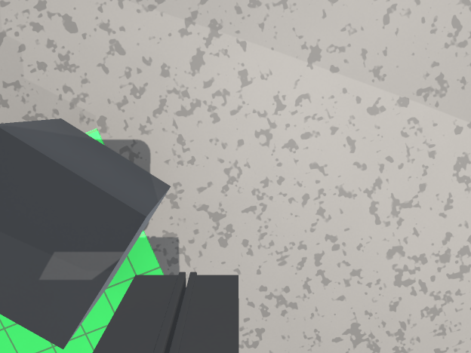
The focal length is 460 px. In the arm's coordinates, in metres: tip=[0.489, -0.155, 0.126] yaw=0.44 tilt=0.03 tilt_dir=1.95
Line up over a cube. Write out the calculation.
Cube: pixel (42, 225)
Going straight down, the gripper lands at: (210, 225)
Error right in the picture ≈ -0.041 m
Error up in the picture ≈ 0.013 m
Picture right, in the arm's axes = (cos(yaw), sin(yaw)) = (cos(0.44), sin(0.44)) = (0.905, 0.426)
Picture up, in the arm's axes = (-sin(yaw), cos(yaw)) = (-0.426, 0.905)
Move = error right × picture right + error up × picture up = -0.041 × (0.905, 0.426) + 0.013 × (-0.426, 0.905) = (-0.043, -0.006) m
New position = tip + move = (0.489, -0.155) + (-0.043, -0.006) = (0.446, -0.161) m
Distance to move = √((-0.043)² + (-0.006)²) = 0.043 m
Lined up already (within 0.02 m)? 0.043 ≥ 0.02, so no
